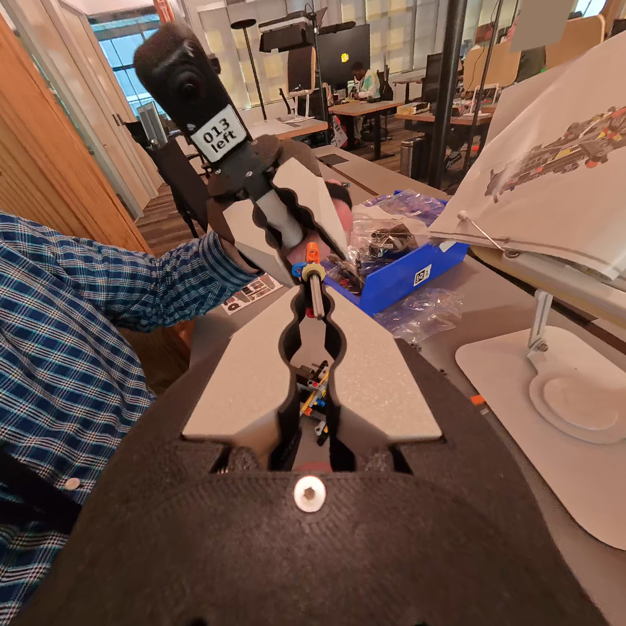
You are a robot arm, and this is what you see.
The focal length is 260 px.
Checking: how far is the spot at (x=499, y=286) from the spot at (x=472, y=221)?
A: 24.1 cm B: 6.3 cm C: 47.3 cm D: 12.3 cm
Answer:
A
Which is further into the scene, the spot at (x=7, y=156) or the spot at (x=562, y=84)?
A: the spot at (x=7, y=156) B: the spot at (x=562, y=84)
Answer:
A
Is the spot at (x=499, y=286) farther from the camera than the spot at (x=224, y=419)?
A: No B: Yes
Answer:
B
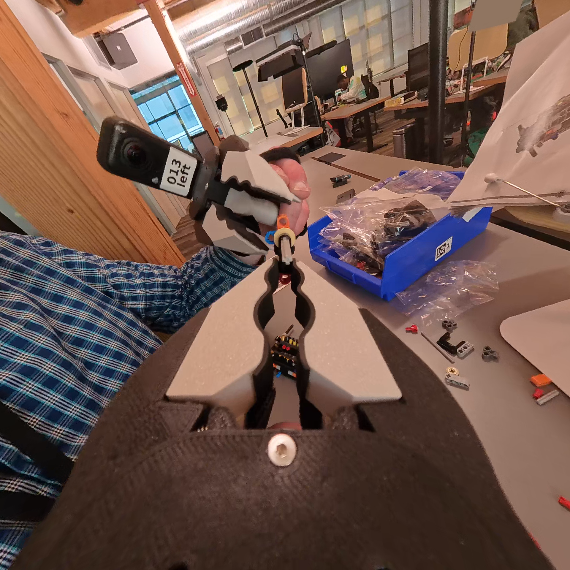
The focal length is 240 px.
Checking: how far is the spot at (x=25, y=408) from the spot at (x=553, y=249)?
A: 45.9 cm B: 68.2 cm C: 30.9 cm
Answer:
B
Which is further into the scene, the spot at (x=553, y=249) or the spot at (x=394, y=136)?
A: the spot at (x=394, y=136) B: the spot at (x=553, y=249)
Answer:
A
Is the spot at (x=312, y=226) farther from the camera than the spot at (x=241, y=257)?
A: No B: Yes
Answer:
B
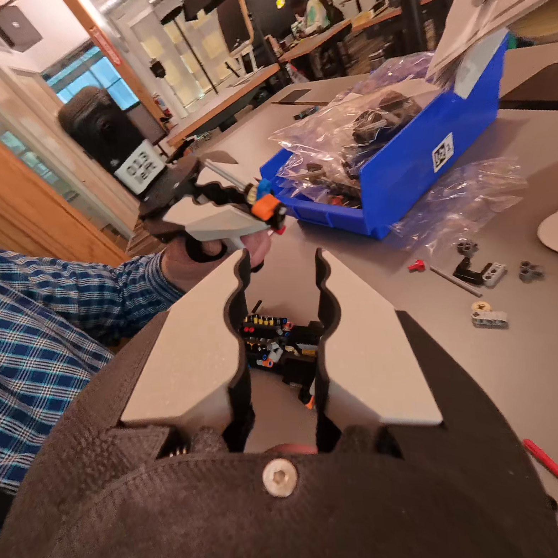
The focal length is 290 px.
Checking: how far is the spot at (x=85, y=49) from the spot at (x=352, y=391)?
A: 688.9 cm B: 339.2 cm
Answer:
A
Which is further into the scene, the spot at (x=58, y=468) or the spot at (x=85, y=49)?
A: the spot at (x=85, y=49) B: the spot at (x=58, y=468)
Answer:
A
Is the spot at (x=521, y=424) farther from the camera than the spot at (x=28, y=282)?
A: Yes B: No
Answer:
B
